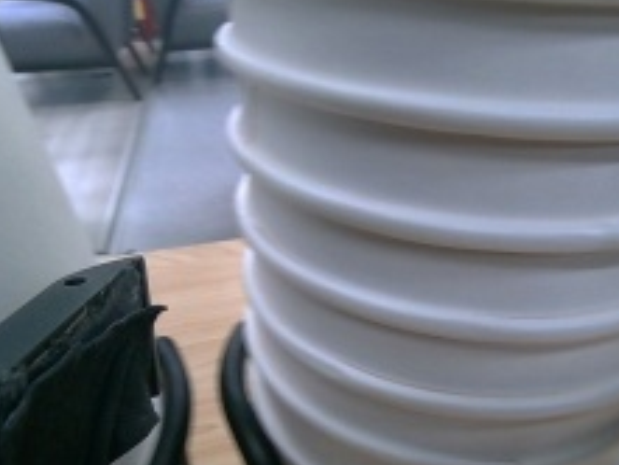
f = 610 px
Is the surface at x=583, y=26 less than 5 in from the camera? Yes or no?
Yes
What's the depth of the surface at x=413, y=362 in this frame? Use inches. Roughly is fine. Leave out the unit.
3
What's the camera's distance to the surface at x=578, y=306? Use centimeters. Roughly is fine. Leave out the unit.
8
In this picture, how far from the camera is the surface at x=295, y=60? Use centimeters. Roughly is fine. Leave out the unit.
8
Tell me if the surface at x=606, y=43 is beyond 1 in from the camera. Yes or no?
Yes
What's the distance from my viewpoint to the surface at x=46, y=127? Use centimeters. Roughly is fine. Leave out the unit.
293
